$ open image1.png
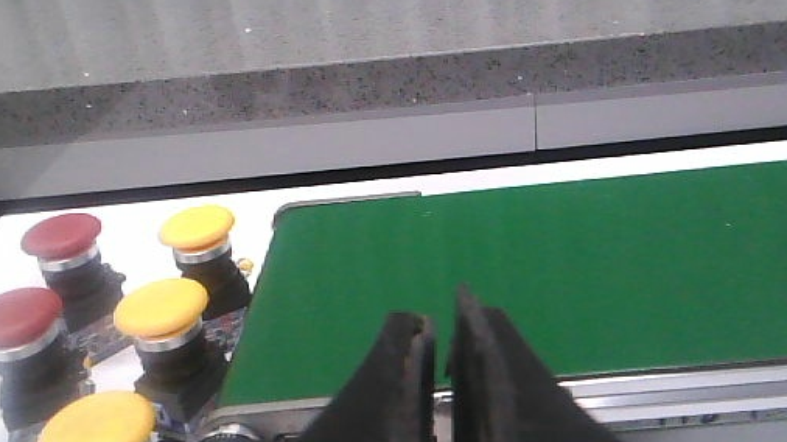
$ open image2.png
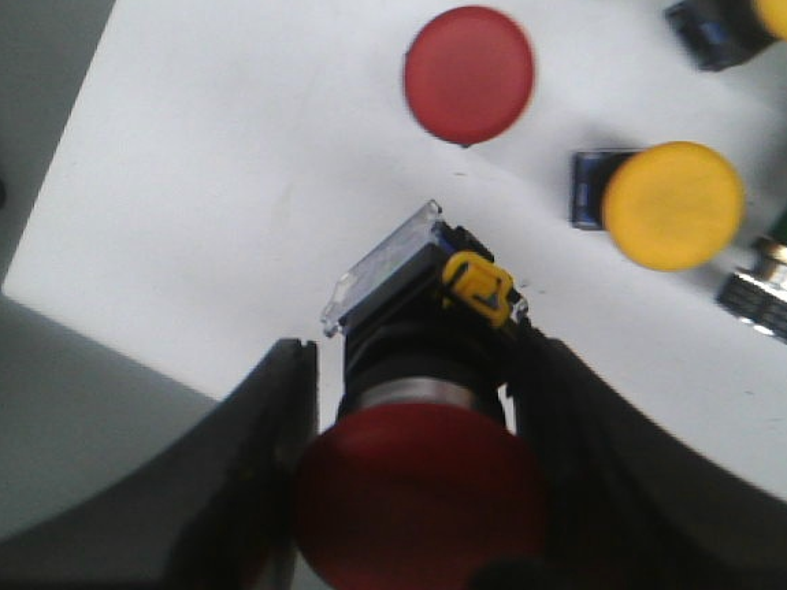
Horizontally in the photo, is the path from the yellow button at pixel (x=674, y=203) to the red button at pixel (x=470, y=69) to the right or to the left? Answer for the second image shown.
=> left
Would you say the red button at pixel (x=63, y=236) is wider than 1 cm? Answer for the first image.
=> yes
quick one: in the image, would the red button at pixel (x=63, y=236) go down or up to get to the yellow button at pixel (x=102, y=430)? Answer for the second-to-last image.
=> down
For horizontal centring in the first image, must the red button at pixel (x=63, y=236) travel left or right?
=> right
